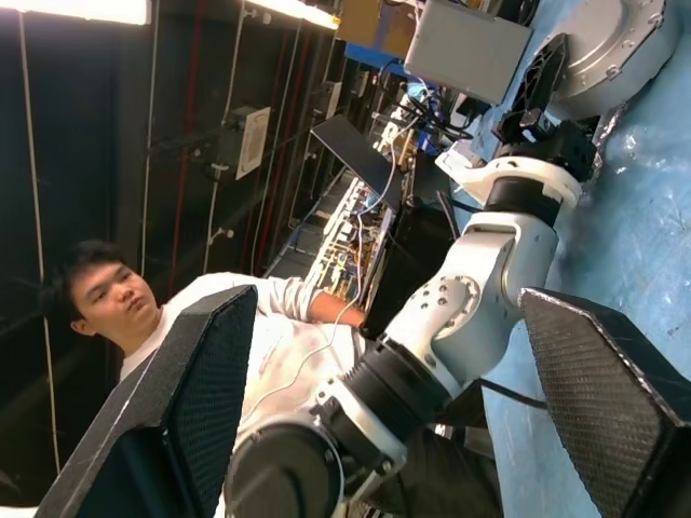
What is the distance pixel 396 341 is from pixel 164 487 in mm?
194

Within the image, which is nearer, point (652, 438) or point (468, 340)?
point (652, 438)

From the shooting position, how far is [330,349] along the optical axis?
0.940 m

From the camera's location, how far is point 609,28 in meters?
0.249

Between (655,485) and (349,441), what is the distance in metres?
0.189

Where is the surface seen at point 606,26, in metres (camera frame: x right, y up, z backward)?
(0.158, 0.141, -0.252)

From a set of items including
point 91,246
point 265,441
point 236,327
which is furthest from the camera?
point 91,246

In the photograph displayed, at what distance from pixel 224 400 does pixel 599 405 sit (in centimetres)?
6.7

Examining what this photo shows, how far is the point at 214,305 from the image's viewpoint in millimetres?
86

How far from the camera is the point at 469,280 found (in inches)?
9.50

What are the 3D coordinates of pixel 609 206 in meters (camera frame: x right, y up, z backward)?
(0.164, 0.033, -0.260)

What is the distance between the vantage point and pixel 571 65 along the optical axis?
0.269 meters

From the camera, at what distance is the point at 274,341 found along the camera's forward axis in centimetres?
92.5

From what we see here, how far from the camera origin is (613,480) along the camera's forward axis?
0.068 m

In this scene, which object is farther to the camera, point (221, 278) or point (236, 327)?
point (221, 278)

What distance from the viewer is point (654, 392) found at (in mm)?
61

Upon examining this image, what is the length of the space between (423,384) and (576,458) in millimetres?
158

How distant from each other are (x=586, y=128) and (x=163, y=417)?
1.073ft

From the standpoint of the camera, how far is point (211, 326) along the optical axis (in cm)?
7.6

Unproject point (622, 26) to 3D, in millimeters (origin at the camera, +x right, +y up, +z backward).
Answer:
(164, 137, -246)

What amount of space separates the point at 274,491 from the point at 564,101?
29.2 centimetres

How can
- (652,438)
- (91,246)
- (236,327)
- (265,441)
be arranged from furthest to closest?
(91,246), (265,441), (236,327), (652,438)

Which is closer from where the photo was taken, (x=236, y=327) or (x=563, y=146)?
(x=236, y=327)
